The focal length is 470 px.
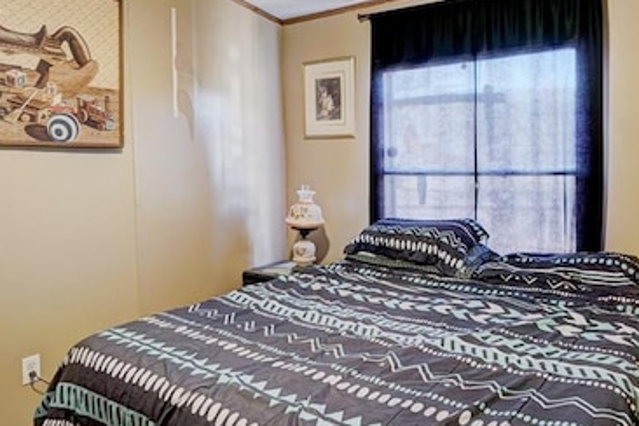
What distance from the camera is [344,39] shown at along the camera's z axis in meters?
3.41

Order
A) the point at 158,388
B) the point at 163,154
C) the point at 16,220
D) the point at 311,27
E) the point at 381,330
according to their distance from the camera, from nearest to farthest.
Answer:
1. the point at 158,388
2. the point at 381,330
3. the point at 16,220
4. the point at 163,154
5. the point at 311,27

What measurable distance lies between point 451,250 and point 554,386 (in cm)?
133

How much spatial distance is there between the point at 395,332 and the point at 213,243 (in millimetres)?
1823

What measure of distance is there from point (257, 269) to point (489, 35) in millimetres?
2205

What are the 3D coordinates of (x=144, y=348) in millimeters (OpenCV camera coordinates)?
(-586, 443, 1680)

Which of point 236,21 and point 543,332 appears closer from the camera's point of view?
point 543,332

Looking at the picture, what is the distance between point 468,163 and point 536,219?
529mm

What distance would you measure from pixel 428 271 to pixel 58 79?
2202mm

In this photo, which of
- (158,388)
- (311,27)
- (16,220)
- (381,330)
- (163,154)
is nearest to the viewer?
(158,388)

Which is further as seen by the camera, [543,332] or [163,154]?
[163,154]

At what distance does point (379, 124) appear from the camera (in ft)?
10.7

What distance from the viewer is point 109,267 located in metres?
2.73

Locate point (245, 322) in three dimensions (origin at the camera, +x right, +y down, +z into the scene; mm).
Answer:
(-288, 419, 1943)

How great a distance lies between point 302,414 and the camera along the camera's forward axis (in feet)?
4.08

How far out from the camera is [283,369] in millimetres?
1494

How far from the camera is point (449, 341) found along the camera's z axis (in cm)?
168

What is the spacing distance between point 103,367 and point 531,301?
1.71 m

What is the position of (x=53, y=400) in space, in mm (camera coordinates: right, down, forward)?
(-920, 638, 1775)

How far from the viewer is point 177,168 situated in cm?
301

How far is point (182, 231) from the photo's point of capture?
10.1 feet

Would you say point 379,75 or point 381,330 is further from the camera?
point 379,75

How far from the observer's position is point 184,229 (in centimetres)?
310
